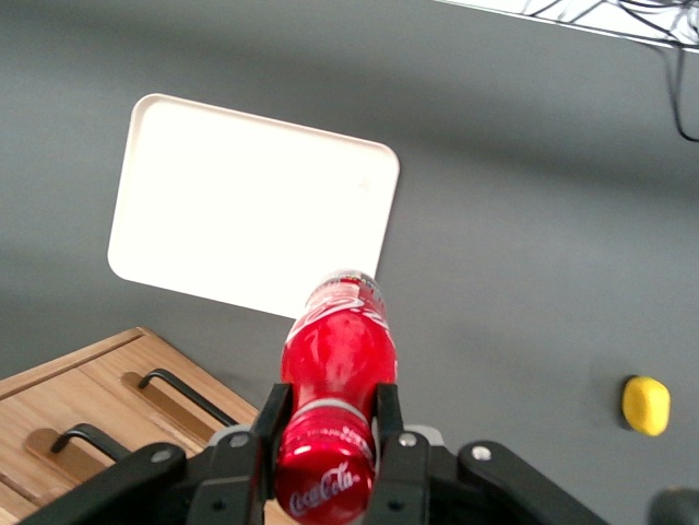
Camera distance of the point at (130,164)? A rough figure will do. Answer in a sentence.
The range from the camera to the point at (130,164) is 59 centimeters.
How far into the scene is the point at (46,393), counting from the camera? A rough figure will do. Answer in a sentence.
The range from the camera to the point at (46,393) is 41 centimeters.
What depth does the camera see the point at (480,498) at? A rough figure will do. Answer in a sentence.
In this image, the depth of the point at (480,498) is roughly 9 centimeters.
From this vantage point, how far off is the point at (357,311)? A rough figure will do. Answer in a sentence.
The depth of the point at (357,311) is 18 centimeters.
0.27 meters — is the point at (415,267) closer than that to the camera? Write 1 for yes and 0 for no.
0
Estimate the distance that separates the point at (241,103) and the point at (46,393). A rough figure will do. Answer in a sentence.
The point at (46,393) lies at a distance from the point at (241,103) of about 42 centimeters.
